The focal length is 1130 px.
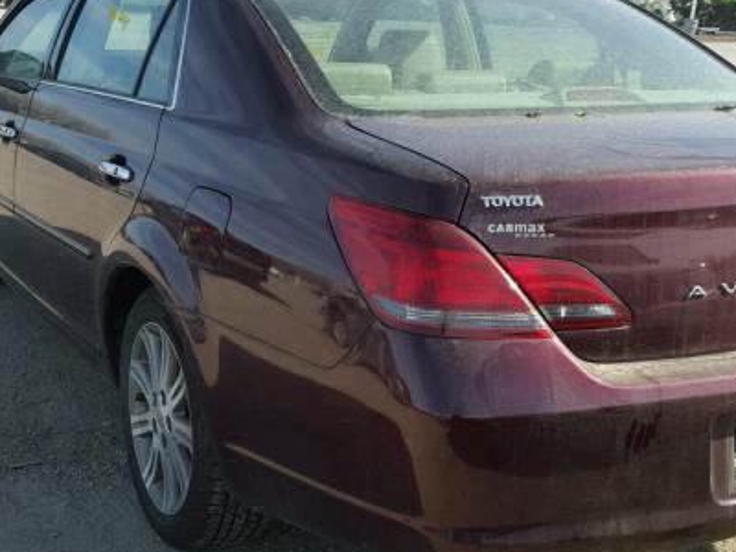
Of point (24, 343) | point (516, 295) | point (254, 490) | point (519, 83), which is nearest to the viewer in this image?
point (516, 295)

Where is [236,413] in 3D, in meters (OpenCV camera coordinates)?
(-0.31, 0.33, 2.74)

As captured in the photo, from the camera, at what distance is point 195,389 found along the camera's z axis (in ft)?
9.55

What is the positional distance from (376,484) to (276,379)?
37 centimetres

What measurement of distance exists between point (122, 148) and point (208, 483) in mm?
1029

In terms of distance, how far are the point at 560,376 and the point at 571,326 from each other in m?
0.12

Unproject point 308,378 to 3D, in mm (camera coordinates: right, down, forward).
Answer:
(-130, 223, 2482)

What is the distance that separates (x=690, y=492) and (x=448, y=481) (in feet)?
1.77

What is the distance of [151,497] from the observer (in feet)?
10.9

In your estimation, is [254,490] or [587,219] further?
[254,490]

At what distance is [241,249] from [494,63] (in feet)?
3.81

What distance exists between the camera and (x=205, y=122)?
117 inches

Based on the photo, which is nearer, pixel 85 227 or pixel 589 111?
pixel 589 111

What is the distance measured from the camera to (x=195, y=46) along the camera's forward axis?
313cm

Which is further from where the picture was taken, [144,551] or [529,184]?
[144,551]

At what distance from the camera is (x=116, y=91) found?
11.7 ft

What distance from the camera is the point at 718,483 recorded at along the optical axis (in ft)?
7.85

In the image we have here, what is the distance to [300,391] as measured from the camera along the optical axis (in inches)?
98.7

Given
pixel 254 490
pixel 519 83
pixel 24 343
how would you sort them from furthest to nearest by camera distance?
1. pixel 24 343
2. pixel 519 83
3. pixel 254 490

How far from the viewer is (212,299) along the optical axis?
280 cm

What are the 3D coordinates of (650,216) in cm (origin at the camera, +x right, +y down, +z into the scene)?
(59, -12, 233)

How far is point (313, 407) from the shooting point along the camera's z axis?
2477 mm

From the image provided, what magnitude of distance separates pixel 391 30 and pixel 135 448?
1.45 meters
